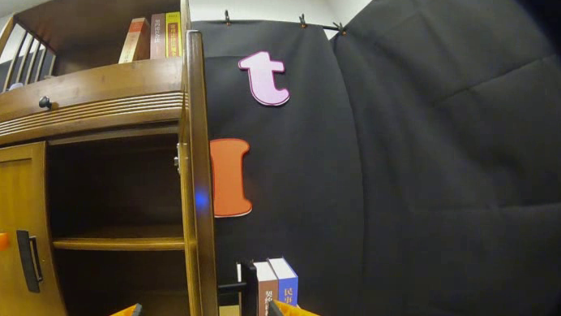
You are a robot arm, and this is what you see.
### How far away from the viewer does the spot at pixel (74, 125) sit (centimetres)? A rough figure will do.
29

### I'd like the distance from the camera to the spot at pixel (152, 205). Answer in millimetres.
637

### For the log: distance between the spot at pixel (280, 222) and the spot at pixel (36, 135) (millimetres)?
714

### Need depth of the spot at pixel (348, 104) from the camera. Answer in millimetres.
958

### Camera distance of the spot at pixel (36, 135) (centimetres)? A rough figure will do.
27

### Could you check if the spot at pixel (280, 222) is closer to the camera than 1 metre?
Yes.

